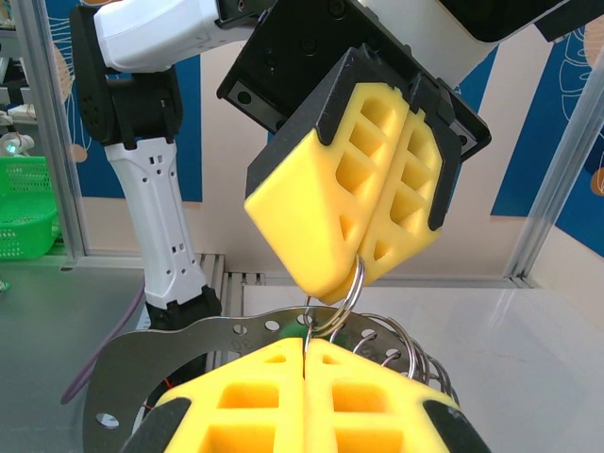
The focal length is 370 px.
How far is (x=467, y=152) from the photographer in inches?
6.18

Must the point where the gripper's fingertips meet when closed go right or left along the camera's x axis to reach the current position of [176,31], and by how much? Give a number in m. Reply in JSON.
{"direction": "left", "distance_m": 0.098}

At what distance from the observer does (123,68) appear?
1.141ft

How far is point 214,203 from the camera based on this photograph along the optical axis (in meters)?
0.754

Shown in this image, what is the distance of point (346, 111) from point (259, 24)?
0.057 metres

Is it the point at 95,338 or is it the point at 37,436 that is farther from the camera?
the point at 95,338

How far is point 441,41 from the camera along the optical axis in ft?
0.431

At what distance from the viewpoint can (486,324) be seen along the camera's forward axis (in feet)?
2.329

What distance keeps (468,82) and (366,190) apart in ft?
2.365

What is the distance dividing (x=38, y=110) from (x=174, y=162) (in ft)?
1.229

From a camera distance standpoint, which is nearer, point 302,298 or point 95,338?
point 95,338

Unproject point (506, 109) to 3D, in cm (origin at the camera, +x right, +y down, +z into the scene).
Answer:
(41.1, -23.4, 73.3)

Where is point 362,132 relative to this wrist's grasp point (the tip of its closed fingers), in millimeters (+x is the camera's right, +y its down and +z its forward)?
(16, -60, 9)

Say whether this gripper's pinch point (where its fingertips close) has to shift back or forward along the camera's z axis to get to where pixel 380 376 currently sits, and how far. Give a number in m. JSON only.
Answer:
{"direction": "back", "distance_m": 0.022}

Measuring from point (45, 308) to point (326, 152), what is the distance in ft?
2.291

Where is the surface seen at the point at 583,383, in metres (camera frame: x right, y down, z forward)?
(0.464, 0.257, 0.601)

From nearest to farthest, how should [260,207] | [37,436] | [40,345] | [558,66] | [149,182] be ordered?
[260,207]
[149,182]
[37,436]
[40,345]
[558,66]

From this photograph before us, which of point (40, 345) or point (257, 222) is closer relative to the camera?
point (257, 222)

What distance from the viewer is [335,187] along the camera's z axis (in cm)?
9.3

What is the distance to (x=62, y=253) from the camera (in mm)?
755

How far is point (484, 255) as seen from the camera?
36.00 inches

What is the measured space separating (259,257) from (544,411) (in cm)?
57.3

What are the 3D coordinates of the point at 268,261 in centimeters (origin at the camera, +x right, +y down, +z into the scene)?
(-7.1, 8.0, 83.8)

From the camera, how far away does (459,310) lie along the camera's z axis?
736 millimetres

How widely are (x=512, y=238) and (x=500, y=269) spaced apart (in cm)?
9.3

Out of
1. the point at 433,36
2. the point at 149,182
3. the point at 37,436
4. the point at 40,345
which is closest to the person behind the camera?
the point at 433,36

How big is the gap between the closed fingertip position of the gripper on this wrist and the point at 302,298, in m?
0.634
